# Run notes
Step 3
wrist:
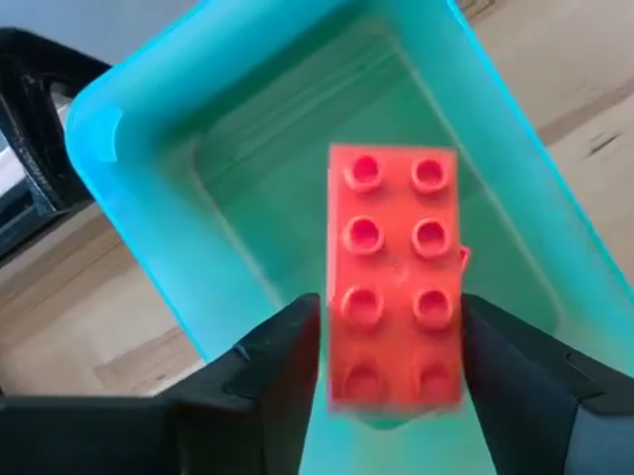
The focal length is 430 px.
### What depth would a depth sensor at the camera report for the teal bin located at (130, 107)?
0.161 meters.

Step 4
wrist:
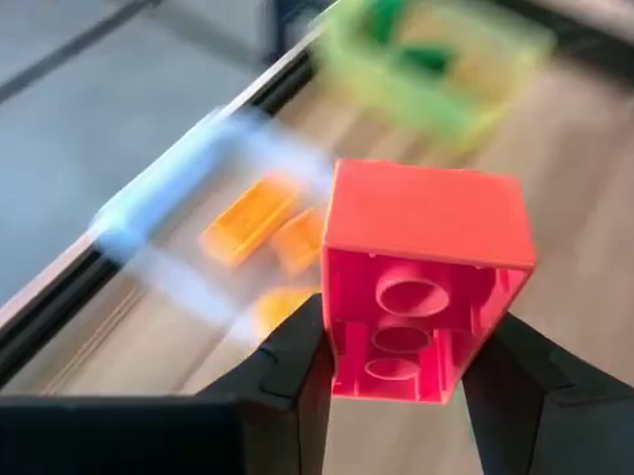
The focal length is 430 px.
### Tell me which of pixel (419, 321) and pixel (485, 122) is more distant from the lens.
Pixel (485, 122).

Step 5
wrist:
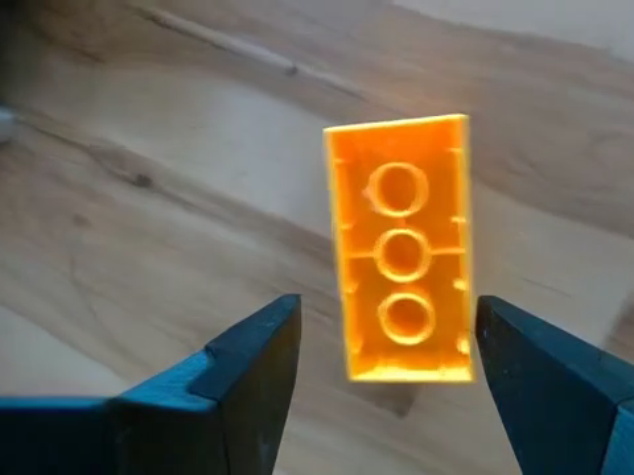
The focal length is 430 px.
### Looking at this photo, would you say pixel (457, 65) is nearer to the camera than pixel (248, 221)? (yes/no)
Yes.

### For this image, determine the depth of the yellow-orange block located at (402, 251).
0.100 meters.

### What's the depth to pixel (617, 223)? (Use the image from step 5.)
0.108 meters.

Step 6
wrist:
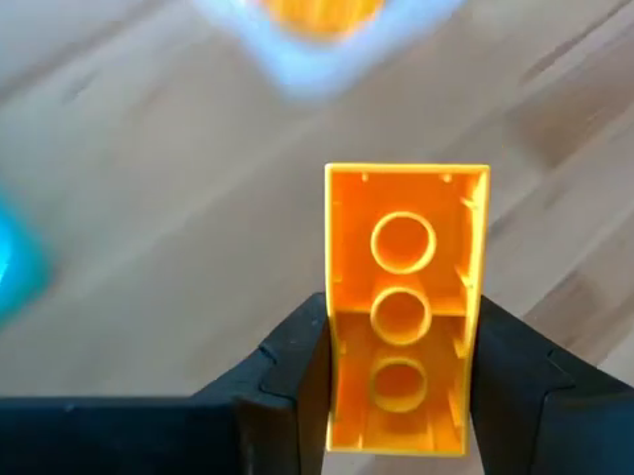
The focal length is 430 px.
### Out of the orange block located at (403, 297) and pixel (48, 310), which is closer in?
The orange block located at (403, 297).

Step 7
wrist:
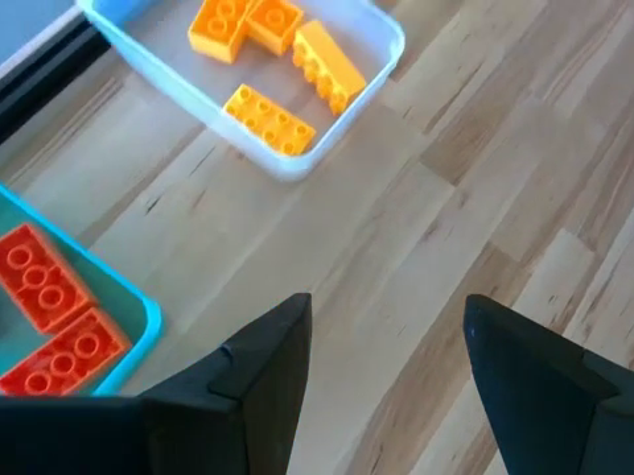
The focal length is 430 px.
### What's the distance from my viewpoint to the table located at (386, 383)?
0.294 meters.

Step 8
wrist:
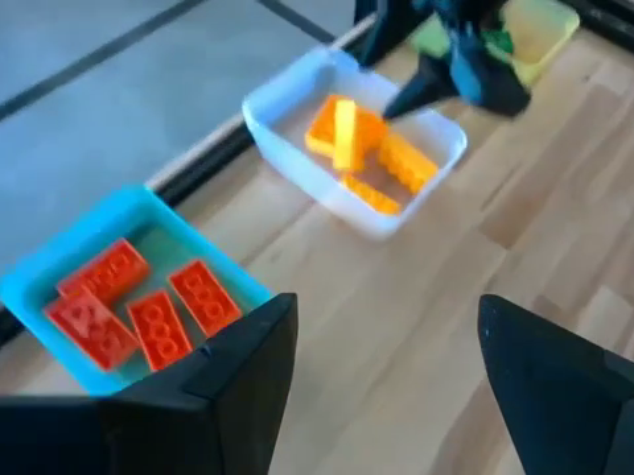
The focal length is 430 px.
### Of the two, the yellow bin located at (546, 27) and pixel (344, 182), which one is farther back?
The yellow bin located at (546, 27).

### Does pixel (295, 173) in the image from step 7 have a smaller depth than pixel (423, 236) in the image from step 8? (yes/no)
Yes.

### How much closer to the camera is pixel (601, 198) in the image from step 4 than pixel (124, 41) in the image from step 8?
1.400 meters.

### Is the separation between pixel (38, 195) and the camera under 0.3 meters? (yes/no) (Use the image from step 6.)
Yes.

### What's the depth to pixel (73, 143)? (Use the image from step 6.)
0.198 meters.

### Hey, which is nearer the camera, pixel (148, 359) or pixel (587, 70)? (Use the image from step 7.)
Pixel (148, 359).

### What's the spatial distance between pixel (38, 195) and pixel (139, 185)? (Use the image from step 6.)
0.041 meters.

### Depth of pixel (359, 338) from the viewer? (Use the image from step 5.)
0.105 meters.

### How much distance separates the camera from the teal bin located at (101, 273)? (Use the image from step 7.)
0.300 meters.

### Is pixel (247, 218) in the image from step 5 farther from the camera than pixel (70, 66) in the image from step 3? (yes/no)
No.

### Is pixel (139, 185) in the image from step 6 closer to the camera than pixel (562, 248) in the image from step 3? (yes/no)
No.

